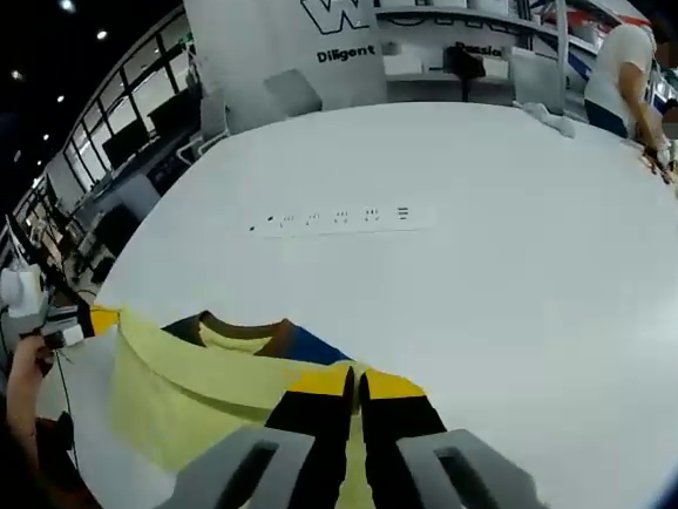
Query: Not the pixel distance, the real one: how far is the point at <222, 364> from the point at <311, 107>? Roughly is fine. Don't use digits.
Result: one thousand eight hundred forty-eight millimetres
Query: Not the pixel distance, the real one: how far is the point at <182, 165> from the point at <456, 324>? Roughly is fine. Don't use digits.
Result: two thousand three hundred forty-six millimetres
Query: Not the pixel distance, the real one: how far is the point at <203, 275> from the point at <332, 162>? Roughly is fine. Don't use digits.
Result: three hundred thirteen millimetres
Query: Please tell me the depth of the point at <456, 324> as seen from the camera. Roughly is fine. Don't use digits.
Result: two hundred four millimetres
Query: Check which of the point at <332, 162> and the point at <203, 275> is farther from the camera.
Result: the point at <332, 162>
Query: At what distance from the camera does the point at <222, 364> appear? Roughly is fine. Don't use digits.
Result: one hundred ninety-three millimetres
